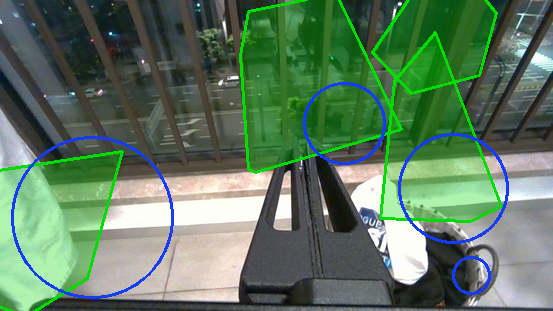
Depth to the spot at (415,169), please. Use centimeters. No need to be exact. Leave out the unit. 108
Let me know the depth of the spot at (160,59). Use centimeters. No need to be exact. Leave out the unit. 83
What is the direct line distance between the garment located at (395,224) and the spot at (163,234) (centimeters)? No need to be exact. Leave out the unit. 96
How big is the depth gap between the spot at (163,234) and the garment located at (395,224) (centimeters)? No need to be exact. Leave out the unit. 51
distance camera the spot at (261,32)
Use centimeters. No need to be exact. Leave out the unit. 79
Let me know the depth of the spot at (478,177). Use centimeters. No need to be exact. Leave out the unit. 105
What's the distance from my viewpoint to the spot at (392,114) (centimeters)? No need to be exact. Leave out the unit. 99
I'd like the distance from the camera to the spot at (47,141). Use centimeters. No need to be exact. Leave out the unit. 104
